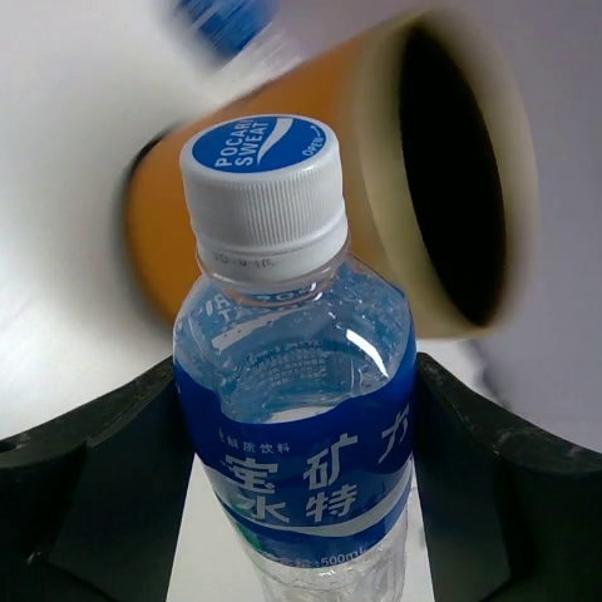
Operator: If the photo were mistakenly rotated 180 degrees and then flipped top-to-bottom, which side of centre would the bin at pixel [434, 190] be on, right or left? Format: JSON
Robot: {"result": "left"}
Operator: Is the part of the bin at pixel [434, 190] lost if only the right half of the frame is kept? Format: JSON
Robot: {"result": "no"}
